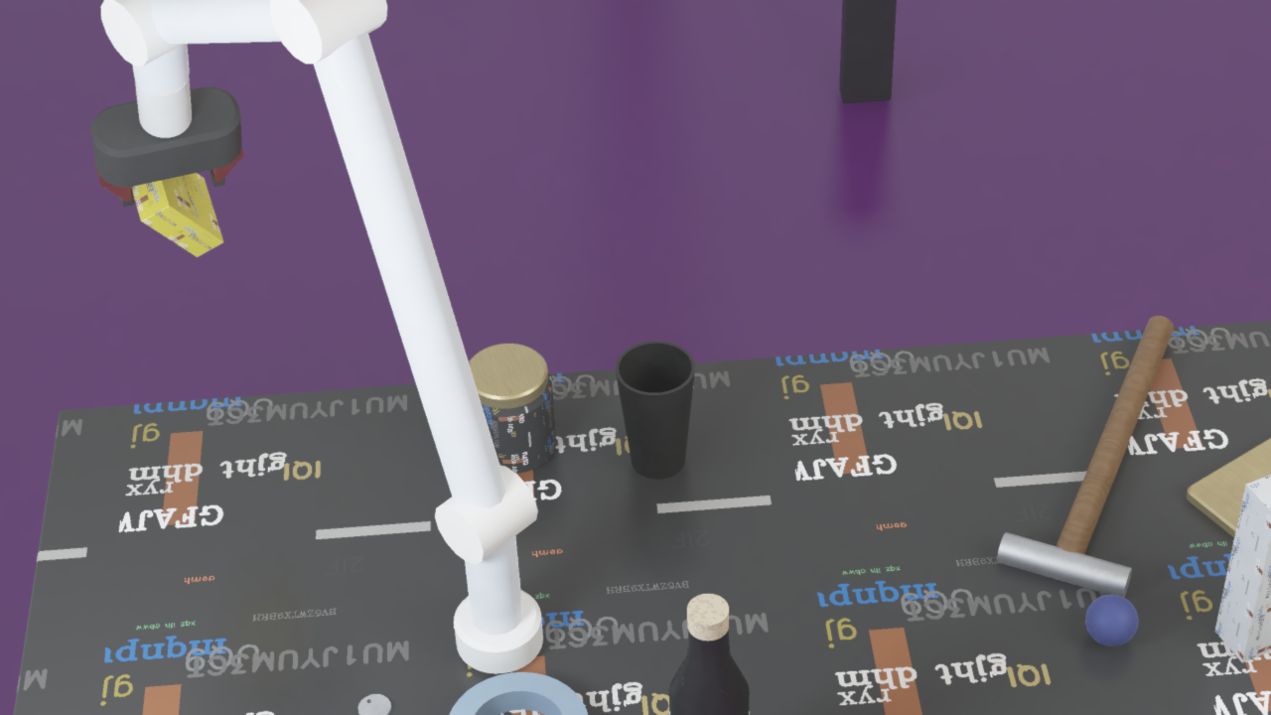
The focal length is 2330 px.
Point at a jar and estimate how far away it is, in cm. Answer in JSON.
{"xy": [516, 404], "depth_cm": 204.6}
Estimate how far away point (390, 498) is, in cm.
208.9
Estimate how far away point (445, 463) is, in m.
1.811
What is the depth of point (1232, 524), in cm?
201.8
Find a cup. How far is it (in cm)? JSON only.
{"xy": [656, 405], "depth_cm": 202.1}
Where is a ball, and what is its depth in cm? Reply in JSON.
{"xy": [1111, 620], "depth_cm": 191.0}
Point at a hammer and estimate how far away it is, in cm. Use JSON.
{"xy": [1096, 485], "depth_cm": 203.9}
